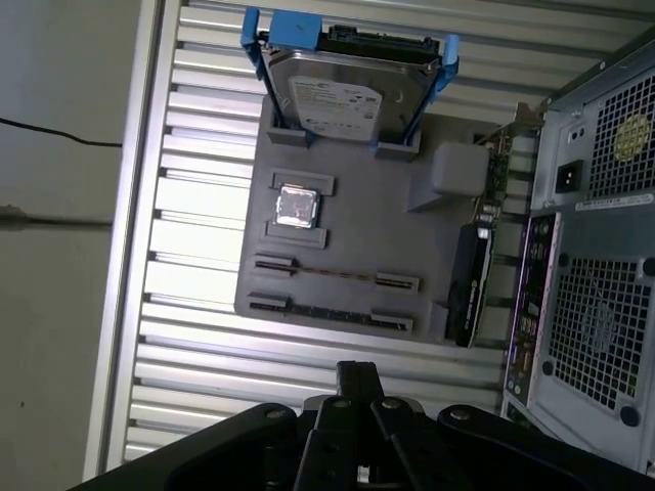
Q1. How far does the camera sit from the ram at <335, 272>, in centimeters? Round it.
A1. Estimated at 36 cm.

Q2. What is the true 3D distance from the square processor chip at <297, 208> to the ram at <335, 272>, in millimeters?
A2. My estimate is 66 mm.

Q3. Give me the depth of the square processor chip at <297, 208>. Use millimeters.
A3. It's 353 mm away.

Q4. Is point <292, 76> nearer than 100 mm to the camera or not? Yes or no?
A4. No.

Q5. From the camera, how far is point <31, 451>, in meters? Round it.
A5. The camera is 1.18 m from point <31, 451>.

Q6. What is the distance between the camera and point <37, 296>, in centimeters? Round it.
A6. Depth: 117 cm.

